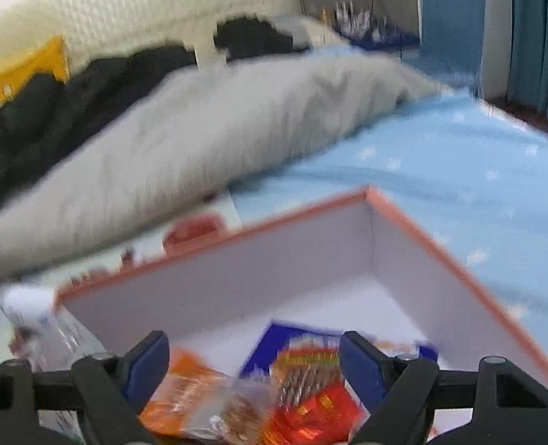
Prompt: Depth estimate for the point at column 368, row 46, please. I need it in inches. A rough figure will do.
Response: 65 in

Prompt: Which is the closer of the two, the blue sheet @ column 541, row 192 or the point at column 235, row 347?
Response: the point at column 235, row 347

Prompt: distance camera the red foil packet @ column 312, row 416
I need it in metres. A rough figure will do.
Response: 0.29 m

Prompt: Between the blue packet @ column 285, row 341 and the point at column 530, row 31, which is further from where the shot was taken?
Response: the point at column 530, row 31

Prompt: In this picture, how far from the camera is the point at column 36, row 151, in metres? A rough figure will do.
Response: 0.68 m

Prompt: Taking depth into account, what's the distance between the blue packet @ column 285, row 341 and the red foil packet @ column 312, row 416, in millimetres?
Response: 115 mm

